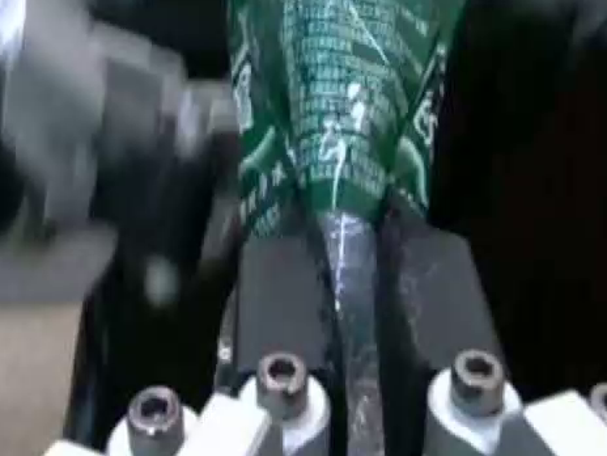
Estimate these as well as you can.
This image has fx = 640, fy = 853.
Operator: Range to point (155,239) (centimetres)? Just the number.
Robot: 16.4
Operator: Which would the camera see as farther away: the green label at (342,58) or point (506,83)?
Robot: point (506,83)
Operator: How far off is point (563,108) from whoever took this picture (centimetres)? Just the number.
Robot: 25.2
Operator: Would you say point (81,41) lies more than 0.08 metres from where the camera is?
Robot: yes
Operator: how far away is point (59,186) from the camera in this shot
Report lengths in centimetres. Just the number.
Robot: 15.3
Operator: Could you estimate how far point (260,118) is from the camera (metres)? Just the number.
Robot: 0.137
